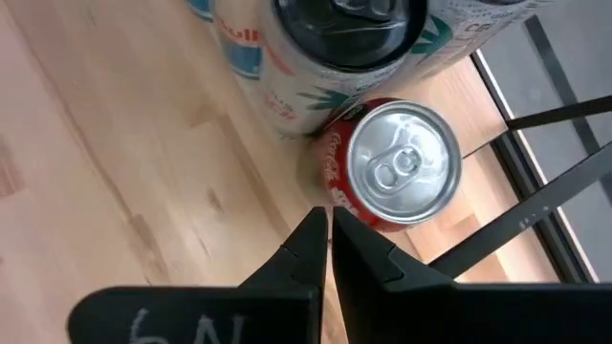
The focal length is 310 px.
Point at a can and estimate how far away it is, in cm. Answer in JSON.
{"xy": [387, 148], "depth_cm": 13.2}
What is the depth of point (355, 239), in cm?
7.8
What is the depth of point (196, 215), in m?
0.283
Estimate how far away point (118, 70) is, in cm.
28.0
